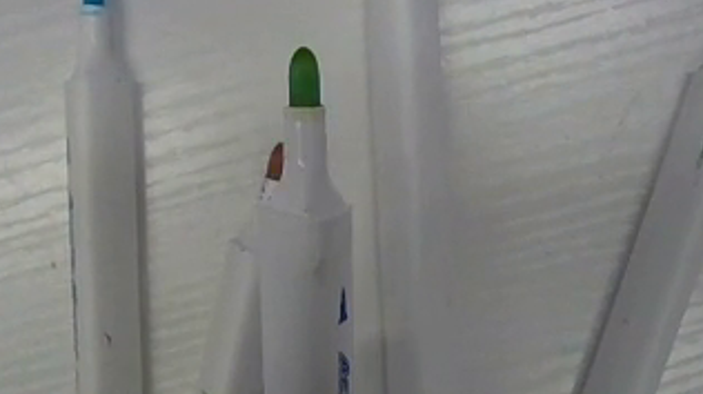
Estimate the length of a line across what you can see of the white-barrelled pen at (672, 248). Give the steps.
Physical span ≈ 1.3 cm
Edges: (637, 236), (702, 259)
Apparent span = √((702 - 637)² + (259 - 236)²) = 69 px
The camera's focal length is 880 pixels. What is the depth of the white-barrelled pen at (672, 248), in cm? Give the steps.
Depth = focal length · physical span / apparent span = 880 · 1.3 / 69 = 16.6 cm
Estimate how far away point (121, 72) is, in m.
0.165
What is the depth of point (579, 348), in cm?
17.4
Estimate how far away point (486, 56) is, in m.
0.163
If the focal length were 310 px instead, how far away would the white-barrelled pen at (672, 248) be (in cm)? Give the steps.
Depth = focal length · physical span / apparent span = 310 · 1.3 / 69 = 5.8 cm
